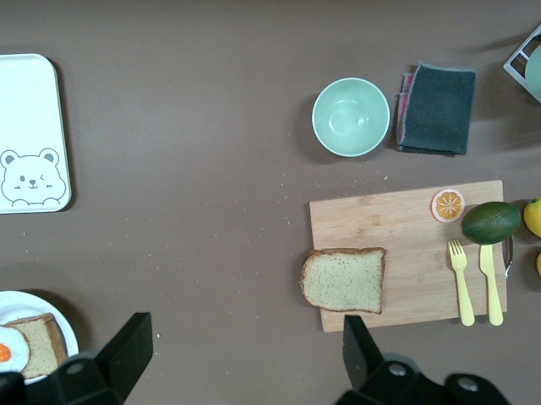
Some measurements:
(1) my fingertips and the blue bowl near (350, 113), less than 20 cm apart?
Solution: no
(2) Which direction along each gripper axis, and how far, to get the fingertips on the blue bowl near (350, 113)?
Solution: 14.2 cm right / 16.4 cm up / 39.3 cm forward
